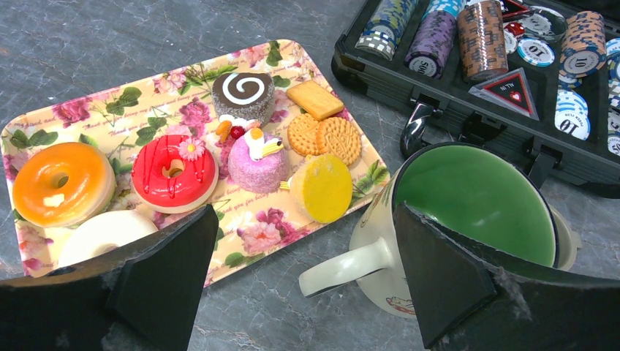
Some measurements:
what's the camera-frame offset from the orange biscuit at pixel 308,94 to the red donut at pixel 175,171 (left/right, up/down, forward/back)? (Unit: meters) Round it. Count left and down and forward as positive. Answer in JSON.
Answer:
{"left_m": 0.12, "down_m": 0.08, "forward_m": -0.05}
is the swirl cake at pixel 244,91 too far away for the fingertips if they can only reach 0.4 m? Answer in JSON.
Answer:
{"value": false}
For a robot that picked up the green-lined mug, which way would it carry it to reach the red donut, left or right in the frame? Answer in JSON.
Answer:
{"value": "left"}
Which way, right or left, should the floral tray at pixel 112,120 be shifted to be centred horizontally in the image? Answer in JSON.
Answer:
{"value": "right"}
